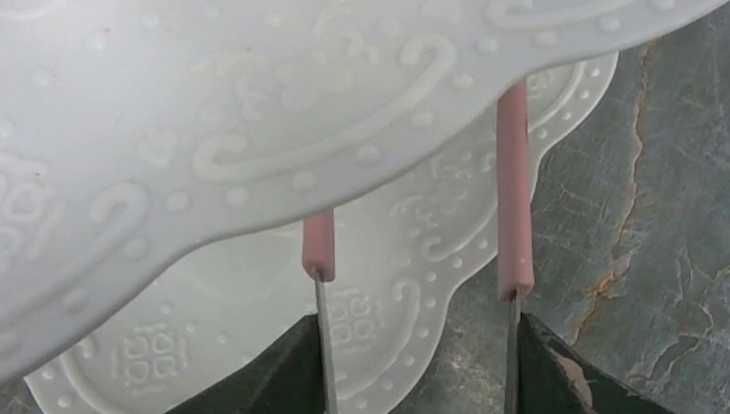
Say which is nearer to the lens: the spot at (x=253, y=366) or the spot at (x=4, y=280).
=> spot at (x=4, y=280)
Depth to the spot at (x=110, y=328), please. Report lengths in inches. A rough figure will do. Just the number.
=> 8
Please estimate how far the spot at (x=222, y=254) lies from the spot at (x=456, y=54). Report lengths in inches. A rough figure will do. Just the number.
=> 6
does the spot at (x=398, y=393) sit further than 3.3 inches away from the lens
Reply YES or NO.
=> YES
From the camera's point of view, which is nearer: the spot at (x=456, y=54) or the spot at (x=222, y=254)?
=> spot at (x=456, y=54)
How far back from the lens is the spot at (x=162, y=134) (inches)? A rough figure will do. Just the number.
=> 3
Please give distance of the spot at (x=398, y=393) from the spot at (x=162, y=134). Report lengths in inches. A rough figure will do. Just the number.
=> 5
